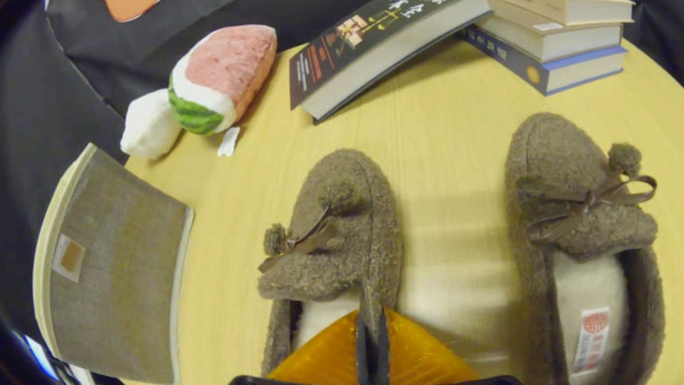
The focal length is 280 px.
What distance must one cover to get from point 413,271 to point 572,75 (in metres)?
0.295

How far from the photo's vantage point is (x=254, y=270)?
246 millimetres

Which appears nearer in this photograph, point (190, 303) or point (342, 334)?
point (342, 334)

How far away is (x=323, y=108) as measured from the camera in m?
0.322

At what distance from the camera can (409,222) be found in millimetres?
209

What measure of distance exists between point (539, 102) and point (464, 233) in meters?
0.188

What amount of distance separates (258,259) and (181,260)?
0.447ft

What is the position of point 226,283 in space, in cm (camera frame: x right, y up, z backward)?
(-12.1, -10.4, -25.2)

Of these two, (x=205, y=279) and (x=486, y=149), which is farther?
(x=205, y=279)

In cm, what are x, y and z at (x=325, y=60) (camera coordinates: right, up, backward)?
(-2.7, 19.5, -32.2)

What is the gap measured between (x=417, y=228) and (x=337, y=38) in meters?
0.315

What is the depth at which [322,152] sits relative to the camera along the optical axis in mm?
304

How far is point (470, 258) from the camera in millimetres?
171

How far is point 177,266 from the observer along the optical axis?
0.291m

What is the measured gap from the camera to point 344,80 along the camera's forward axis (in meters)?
0.294

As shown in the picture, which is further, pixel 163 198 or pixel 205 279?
pixel 163 198

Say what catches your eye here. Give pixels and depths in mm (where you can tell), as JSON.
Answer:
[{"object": "table", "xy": [445, 127], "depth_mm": 253}, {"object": "dark book", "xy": [380, 41], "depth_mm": 261}, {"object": "grey fabric box", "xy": [112, 279]}, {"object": "plush watermelon slice", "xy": [220, 80], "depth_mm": 349}]

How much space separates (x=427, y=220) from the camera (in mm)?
204
